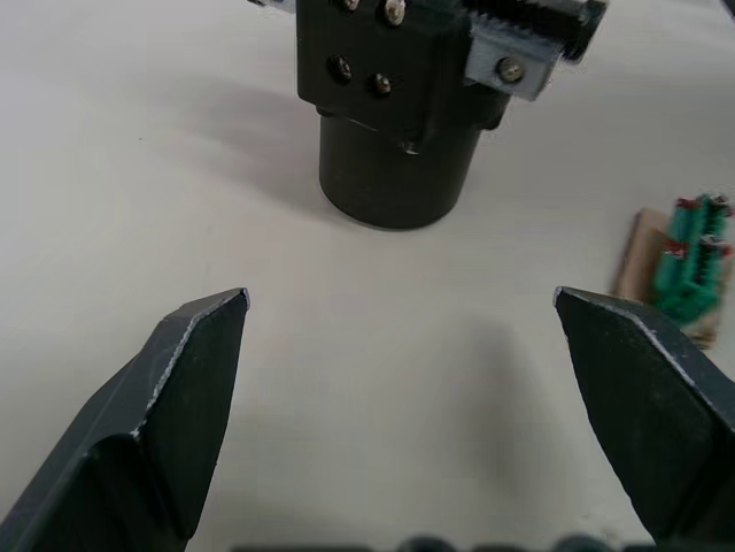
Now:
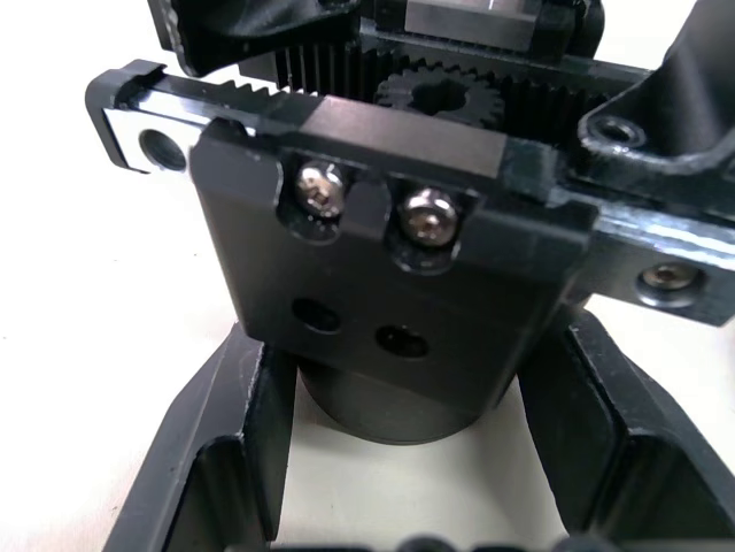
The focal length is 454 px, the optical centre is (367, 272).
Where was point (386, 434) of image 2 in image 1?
[368, 219]
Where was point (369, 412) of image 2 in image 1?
[359, 192]
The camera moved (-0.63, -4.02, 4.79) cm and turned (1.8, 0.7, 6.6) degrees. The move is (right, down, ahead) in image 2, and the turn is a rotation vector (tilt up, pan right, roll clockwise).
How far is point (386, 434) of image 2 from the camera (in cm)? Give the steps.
In image 1: (368, 219)
Lens distortion: small
Without the rotation = (368, 219) rotated by (-1.8, -0.7, -6.6) degrees = (357, 234)
Parallax in y = 234 - 434 = -200 px
Pixels from centre = 234 - 272 = -38 px
Depth = (focal length * move down - pixels from centre * move ahead) / parallax = (454 * (-4.02) - (-38) * 4.79) / (-200) = (-1825.08 - (-182.02)) / (-200) = -1643.06 / (-200) = 8.2 cm
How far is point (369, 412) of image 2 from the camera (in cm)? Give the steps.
In image 1: (359, 192)
Lens distortion: small
Without the rotation = (359, 192) rotated by (-1.8, -0.7, -6.6) degrees = (345, 208)
Parallax in y = 208 - 412 = -204 px
Pixels from centre = 208 - 272 = -64 px
Depth = (focal length * move down - pixels from centre * move ahead) / parallax = (454 * (-4.02) - (-64) * 4.79) / (-204) = (-1825.08 - (-306.56)) / (-204) = -1518.52 / (-204) = 7.4 cm
